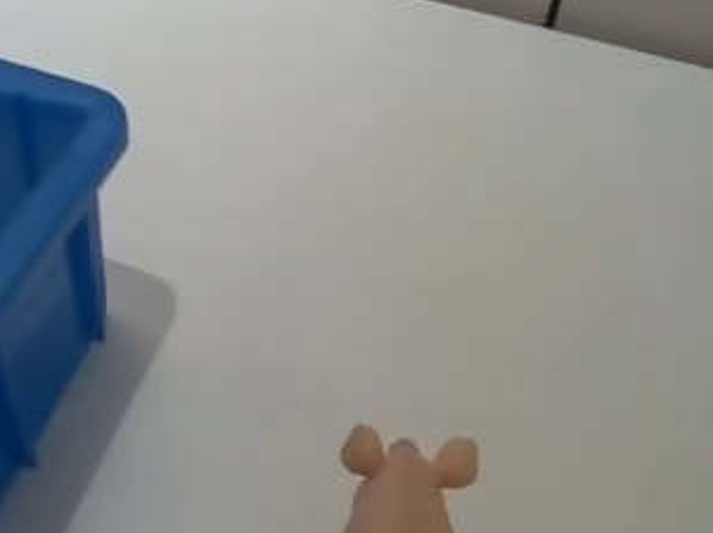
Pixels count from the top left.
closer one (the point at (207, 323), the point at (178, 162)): The point at (207, 323)
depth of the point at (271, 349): 28.5 centimetres
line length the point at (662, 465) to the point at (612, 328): 5.5 centimetres
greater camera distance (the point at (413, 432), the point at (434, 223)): The point at (434, 223)
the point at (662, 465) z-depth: 27.3 centimetres
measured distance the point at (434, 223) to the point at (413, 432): 9.4 centimetres
